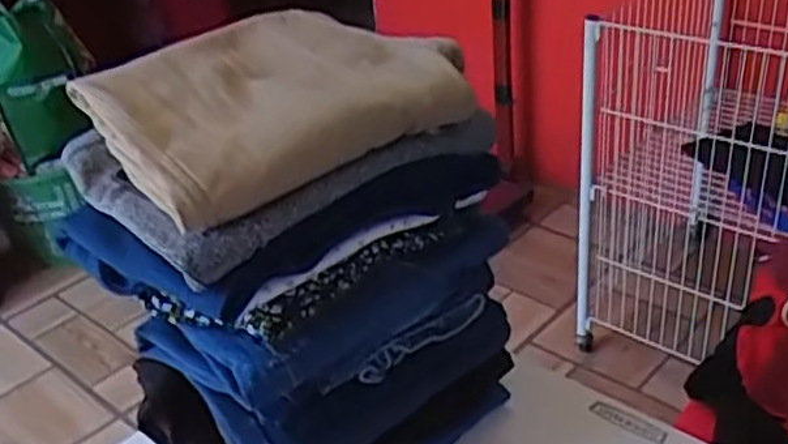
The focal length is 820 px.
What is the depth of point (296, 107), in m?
0.57
